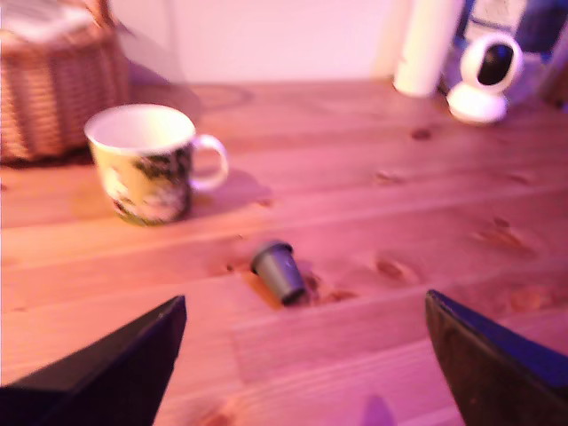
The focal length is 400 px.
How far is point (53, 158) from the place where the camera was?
419 mm

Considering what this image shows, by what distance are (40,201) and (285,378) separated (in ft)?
0.890

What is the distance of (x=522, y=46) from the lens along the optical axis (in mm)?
589

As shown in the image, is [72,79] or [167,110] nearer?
[167,110]

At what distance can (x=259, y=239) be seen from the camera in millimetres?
350

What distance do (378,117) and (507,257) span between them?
28.3 centimetres

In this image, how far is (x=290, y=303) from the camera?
0.295 m

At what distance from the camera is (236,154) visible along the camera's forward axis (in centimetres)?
45.7

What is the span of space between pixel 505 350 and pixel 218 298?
228 millimetres

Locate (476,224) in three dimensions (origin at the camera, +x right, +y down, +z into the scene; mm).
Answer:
(189, 11, 396)

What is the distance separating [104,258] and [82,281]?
0.026 metres

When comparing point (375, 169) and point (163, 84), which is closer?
point (375, 169)

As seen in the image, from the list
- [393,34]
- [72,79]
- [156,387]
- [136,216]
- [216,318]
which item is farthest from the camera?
[393,34]

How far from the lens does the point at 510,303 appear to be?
0.318 meters

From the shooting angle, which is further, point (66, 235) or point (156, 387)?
point (66, 235)

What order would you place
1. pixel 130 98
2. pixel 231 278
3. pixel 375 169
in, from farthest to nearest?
pixel 130 98 > pixel 375 169 > pixel 231 278

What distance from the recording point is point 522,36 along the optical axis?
58.3 cm

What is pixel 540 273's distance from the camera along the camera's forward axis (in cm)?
34.8

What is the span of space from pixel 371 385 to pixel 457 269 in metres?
0.143

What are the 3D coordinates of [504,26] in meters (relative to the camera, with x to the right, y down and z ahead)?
(0.319, -0.270, 0.583)

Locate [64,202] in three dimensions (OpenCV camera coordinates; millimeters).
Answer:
(-197, -9, 366)

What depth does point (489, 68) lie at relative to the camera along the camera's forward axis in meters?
0.555

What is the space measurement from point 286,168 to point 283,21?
27.8cm
